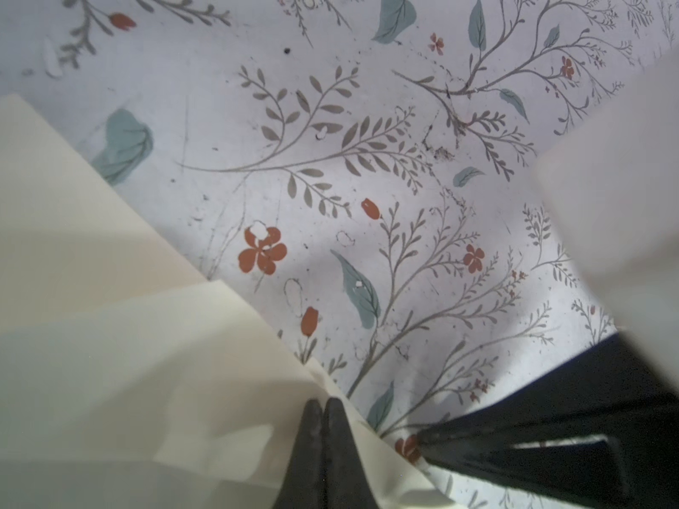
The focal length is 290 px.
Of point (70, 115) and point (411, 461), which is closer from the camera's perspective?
point (70, 115)

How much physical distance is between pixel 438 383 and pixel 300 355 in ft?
0.219

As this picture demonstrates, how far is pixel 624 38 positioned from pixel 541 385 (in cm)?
31.7

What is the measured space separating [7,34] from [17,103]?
0.019 metres

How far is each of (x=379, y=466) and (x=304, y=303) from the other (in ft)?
0.211

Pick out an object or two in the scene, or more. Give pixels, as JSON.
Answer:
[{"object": "folded paper", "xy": [71, 352]}]

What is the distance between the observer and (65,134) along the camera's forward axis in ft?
0.244

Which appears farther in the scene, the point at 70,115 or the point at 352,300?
the point at 352,300

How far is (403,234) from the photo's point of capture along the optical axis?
0.126m

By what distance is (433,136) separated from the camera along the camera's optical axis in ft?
0.460

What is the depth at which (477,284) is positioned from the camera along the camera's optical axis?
0.478ft

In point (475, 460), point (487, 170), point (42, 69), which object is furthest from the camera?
point (487, 170)

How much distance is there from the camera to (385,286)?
0.393ft

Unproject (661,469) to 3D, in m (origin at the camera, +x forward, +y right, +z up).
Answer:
(0.087, 0.091, -0.057)

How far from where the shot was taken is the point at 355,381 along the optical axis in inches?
4.33

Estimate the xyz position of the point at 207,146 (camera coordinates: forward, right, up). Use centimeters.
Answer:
(9.1, -4.4, 3.3)

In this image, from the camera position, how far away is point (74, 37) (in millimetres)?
77

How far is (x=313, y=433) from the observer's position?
0.078m
